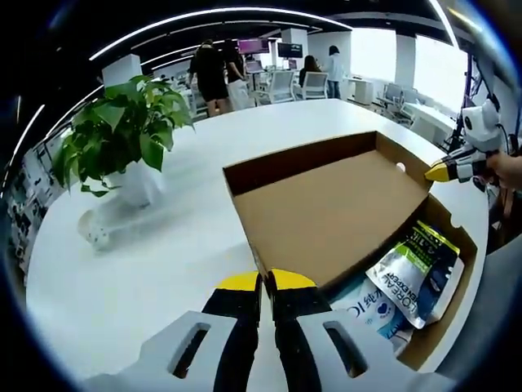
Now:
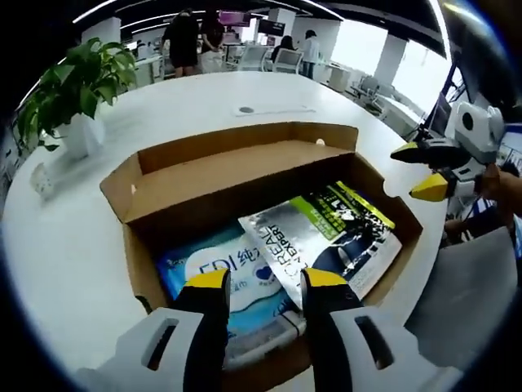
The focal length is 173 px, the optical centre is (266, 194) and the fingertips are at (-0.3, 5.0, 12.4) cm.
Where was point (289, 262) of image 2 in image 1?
[404, 296]
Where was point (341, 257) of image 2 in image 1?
[432, 285]
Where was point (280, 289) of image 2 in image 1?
[393, 318]
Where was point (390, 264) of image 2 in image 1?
[458, 281]
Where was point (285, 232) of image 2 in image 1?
[398, 275]
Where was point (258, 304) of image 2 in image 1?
[379, 331]
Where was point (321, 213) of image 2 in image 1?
[415, 253]
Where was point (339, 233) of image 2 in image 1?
[429, 267]
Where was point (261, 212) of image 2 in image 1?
[379, 262]
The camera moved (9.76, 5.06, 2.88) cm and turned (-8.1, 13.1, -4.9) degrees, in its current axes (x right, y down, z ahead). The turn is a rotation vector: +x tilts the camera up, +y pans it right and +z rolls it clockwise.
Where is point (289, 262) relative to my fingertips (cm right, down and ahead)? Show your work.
In image 1: (404, 296)
Lens distortion: too large to triangulate
Depth ≈ 14.6 cm
Right of the camera ≈ 2.1 cm
Down from the camera ≈ 6.0 cm
From the fingertips = (right, down, depth) − fingertips = (2.1, 6.0, 14.6) − (-0.3, 5.0, 12.4) = (2.4, 1.0, 2.2) cm
If I closed now, would that point be between the fingertips? no
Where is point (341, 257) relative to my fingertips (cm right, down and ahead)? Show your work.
In image 1: (432, 285)
Lens distortion: too large to triangulate
Depth ≈ 15.0 cm
Right of the camera ≈ 7.3 cm
Down from the camera ≈ 6.1 cm
From the fingertips = (right, down, depth) − fingertips = (7.3, 6.1, 15.0) − (-0.3, 5.0, 12.4) = (7.6, 1.1, 2.6) cm
If I closed now, would that point be between the fingertips? no
